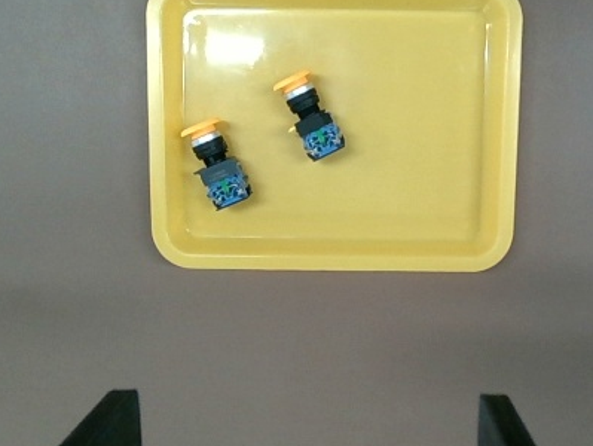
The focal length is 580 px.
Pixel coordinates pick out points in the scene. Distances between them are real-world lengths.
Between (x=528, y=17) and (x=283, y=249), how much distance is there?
31.6cm

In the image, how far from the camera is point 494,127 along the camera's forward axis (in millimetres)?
516

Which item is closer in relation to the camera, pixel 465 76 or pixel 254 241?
pixel 465 76

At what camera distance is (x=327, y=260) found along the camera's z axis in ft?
1.77

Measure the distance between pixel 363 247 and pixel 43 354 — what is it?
337 millimetres

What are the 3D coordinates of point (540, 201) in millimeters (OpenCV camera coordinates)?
(235, -21, 533)

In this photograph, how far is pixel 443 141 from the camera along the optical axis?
53.4 cm

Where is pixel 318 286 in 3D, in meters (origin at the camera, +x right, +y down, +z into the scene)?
(0.023, 0.061, 0.566)

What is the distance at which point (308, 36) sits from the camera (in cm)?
53.1

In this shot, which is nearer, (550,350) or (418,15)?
(418,15)

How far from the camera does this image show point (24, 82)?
56.3 cm

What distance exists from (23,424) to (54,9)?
412 millimetres

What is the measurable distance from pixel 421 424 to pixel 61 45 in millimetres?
507

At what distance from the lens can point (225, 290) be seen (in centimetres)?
57.6

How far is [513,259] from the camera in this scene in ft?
1.78

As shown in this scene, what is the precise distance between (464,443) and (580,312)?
17.6cm

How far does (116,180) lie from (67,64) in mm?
117

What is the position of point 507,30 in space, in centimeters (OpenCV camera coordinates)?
(18.8, -17.2, 48.9)

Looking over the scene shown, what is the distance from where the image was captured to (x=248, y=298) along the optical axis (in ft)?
1.89

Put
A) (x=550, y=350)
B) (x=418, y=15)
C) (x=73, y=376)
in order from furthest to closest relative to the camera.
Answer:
1. (x=73, y=376)
2. (x=550, y=350)
3. (x=418, y=15)

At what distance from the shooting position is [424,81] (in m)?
0.53

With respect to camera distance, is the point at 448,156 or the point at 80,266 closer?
the point at 448,156

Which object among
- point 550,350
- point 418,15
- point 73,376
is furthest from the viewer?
point 73,376
